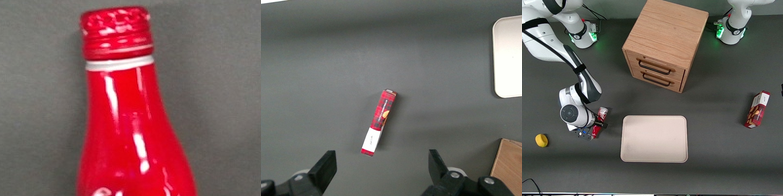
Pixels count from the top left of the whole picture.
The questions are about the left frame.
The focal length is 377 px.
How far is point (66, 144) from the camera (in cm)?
17.6
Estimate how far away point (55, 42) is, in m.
0.17
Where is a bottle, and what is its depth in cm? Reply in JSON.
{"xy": [132, 172], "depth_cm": 13.3}
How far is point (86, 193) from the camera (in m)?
0.14
